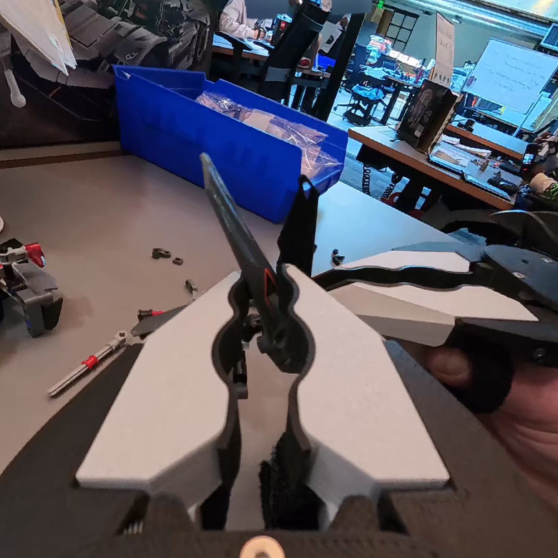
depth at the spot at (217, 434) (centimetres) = 6.8
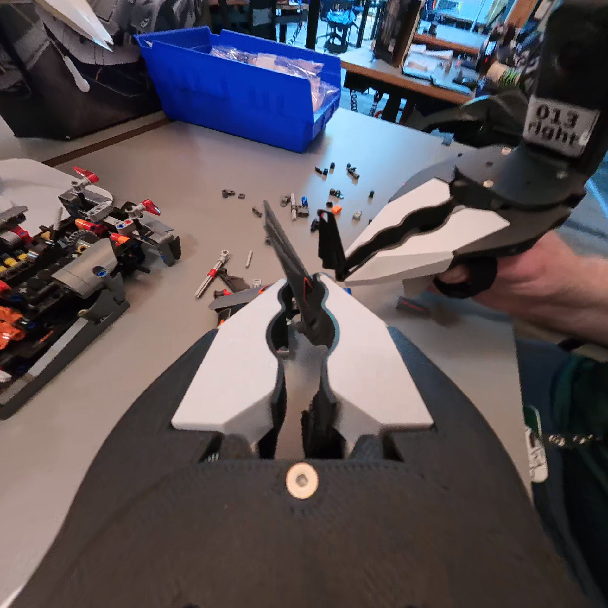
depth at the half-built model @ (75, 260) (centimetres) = 18.4
